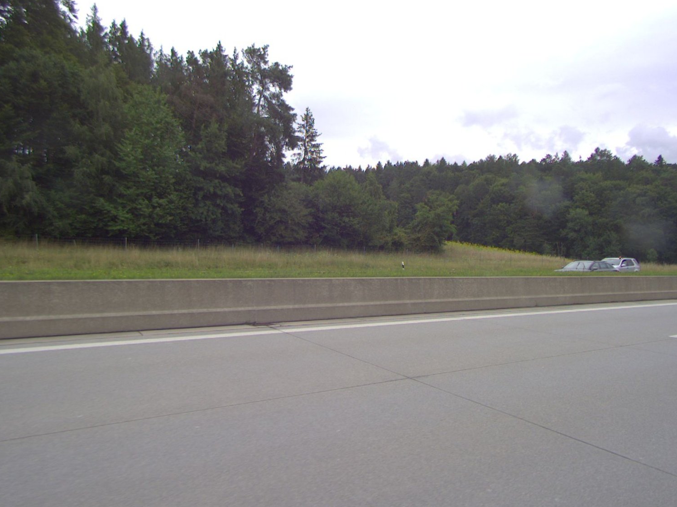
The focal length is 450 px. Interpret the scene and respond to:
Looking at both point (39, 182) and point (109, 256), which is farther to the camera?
point (39, 182)

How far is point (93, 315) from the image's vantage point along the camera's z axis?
8.11 meters

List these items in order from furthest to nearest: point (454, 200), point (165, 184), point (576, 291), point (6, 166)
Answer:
1. point (454, 200)
2. point (165, 184)
3. point (6, 166)
4. point (576, 291)

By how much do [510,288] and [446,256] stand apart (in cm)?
4090

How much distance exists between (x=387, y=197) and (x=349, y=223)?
526cm

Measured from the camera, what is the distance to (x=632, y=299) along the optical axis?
1713 cm

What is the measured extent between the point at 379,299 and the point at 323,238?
1530 inches

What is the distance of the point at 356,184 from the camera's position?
51.4 m

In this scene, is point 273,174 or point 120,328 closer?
point 120,328

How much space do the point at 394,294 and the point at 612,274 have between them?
36.6 feet

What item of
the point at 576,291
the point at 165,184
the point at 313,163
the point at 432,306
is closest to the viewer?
the point at 432,306

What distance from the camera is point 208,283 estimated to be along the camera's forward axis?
370 inches

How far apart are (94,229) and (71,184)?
3.84 metres

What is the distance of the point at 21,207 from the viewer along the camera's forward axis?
3336 centimetres

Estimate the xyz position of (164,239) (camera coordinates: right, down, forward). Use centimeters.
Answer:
(-1569, -122, 3938)

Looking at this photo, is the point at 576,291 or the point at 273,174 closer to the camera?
the point at 576,291

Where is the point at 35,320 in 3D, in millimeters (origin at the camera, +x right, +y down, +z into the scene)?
(-5370, 1143, 7590)

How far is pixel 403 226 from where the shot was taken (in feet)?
195

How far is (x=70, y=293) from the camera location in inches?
313

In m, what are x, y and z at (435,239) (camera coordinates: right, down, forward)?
(12.05, -1.73, 56.54)

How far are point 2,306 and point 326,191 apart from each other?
138 ft

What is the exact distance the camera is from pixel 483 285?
14158 mm

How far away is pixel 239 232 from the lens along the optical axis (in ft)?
148
